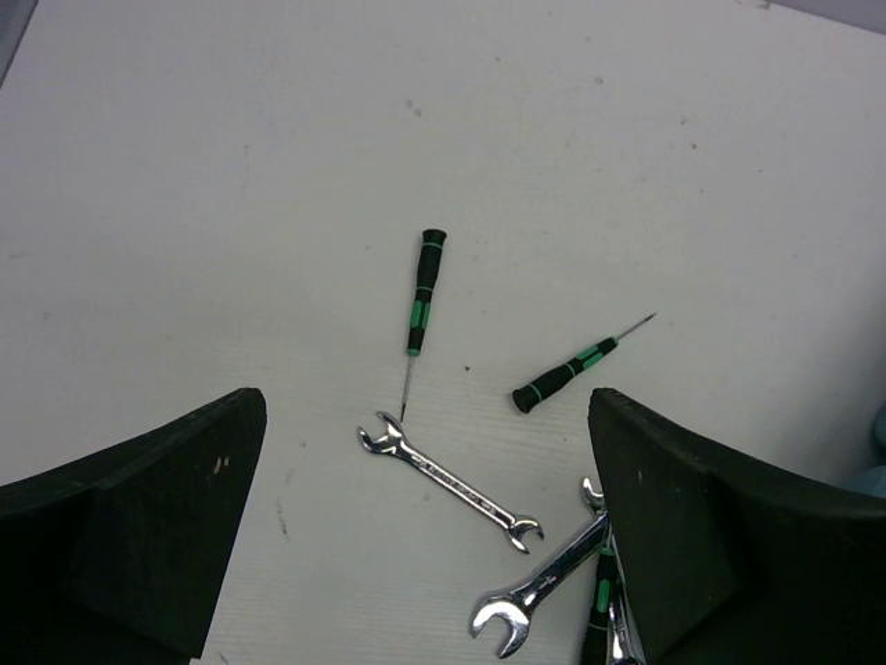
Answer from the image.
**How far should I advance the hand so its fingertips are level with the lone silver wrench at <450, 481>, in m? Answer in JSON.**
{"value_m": 0.080}

